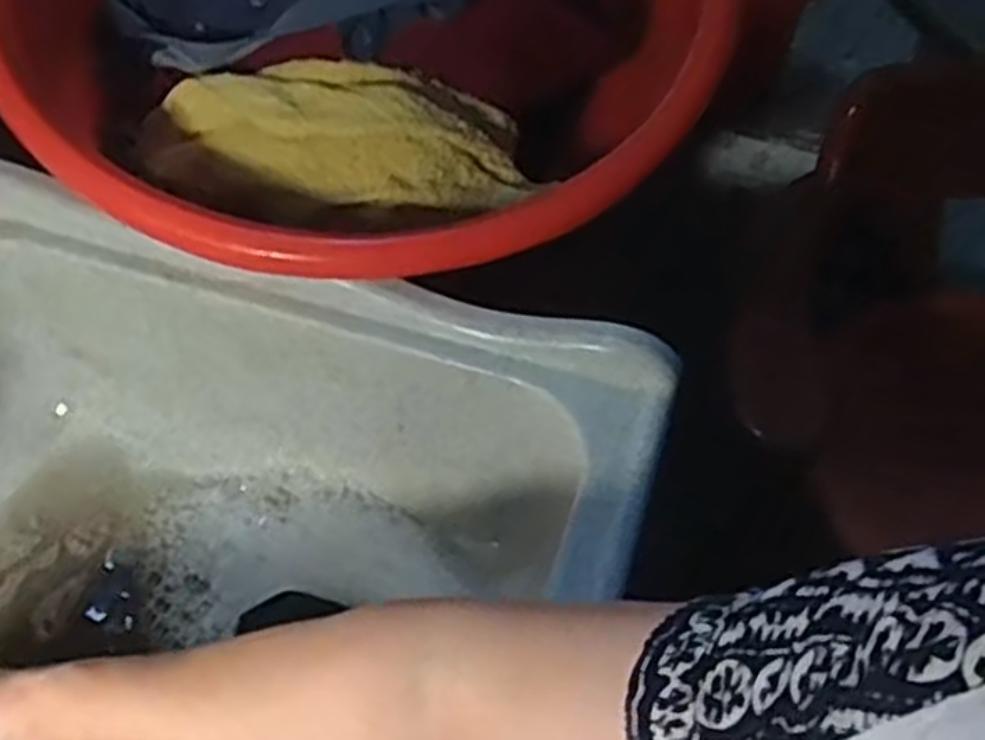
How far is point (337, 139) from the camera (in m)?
0.645
